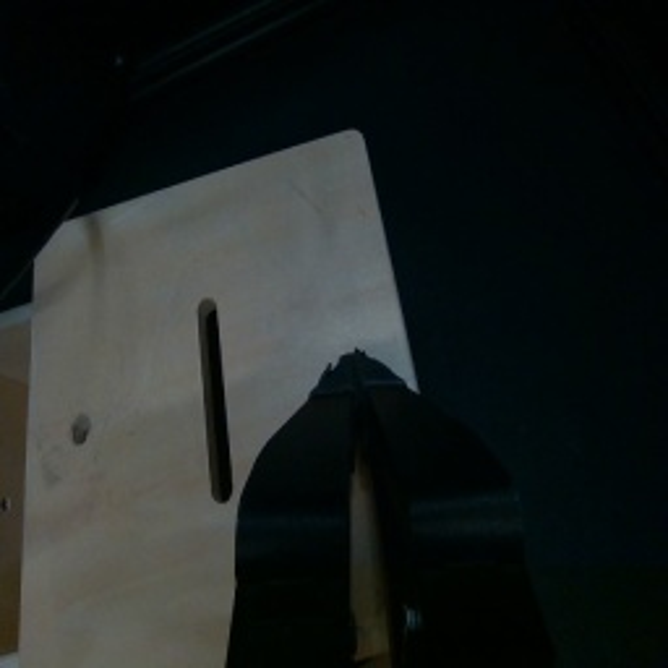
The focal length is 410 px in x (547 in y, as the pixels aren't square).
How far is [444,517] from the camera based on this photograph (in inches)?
2.86

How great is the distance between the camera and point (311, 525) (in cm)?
7.1

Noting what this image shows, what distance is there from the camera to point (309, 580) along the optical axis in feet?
0.232

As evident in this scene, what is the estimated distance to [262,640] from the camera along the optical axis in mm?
65

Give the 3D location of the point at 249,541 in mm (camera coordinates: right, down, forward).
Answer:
(-15, 27, 71)

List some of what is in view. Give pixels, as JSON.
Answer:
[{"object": "pale top panel", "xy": [210, 340]}]

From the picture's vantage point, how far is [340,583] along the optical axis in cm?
7.1

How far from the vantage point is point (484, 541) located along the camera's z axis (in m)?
0.072

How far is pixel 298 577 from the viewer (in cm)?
7.1

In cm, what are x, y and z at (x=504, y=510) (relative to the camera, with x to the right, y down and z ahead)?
(3.0, 2.4, 7.3)

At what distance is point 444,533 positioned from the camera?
0.236 feet
